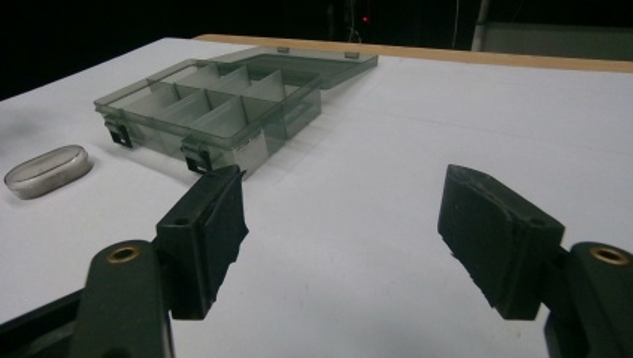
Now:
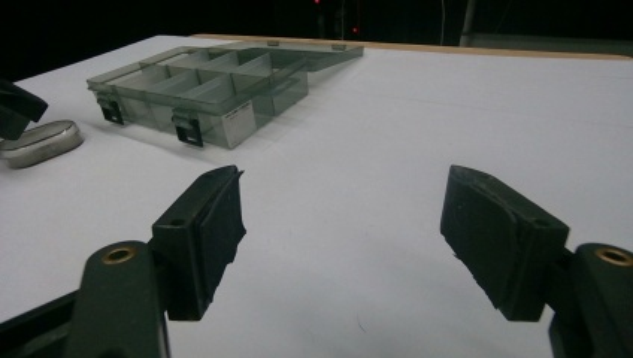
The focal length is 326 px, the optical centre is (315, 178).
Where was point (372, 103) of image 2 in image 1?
[389, 125]
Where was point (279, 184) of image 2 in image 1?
[294, 225]
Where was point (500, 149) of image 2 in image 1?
[528, 186]
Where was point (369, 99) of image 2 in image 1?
[385, 119]
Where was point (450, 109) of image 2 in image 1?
[471, 134]
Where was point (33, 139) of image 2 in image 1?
[43, 168]
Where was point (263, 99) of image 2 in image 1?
[275, 126]
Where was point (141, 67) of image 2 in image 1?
[148, 84]
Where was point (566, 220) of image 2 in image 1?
hidden
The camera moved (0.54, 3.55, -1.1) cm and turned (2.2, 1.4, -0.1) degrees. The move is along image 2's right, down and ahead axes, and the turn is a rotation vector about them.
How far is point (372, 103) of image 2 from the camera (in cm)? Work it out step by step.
Match in image 1: (389, 125)
Lens distortion: small
Without the rotation = (389, 125) rotated by (-2.2, -1.4, 0.1) degrees = (380, 138)
Parallax in y = 138 - 103 = 35 px
Pixels from centre = 138 - 178 = -40 px
Depth = (focal length * move down - pixels from centre * move ahead) / parallax = (326 * 3.55 - (-40) * (-1.1)) / 35 = (1157.3 - 44) / 35 = 1113.3 / 35 = 31.8 cm
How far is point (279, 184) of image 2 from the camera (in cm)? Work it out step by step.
Match in image 1: (294, 225)
Lens distortion: small
Without the rotation = (294, 225) rotated by (-2.2, -1.4, 0.1) degrees = (286, 238)
Parallax in y = 238 - 184 = 54 px
Pixels from centre = 238 - 178 = 60 px
Depth = (focal length * move down - pixels from centre * move ahead) / parallax = (326 * 3.55 - 60 * (-1.1)) / 54 = (1157.3 - (-66)) / 54 = 1223.3 / 54 = 22.7 cm
